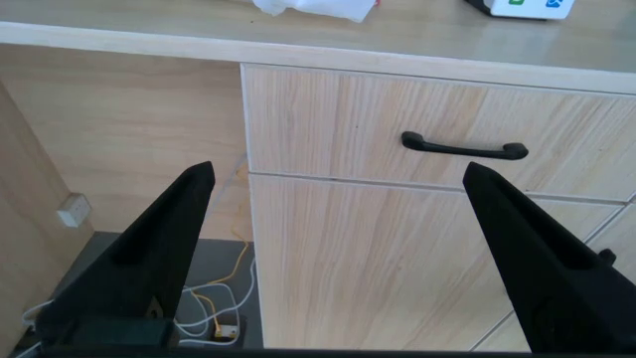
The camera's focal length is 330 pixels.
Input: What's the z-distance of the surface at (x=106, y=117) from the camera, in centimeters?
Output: In this image, the depth of the surface at (x=106, y=117) is roughly 91.0 cm.
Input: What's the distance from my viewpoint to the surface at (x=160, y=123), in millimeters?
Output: In camera coordinates, the surface at (x=160, y=123) has a depth of 917 mm.
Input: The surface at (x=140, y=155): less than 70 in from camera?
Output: yes
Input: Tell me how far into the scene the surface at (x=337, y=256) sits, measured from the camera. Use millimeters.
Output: The surface at (x=337, y=256) lies at roughly 464 mm from the camera.
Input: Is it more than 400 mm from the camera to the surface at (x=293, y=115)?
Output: no
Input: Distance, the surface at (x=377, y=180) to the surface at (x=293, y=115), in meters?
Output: The distance separating the surface at (x=377, y=180) and the surface at (x=293, y=115) is roughly 0.117 m.
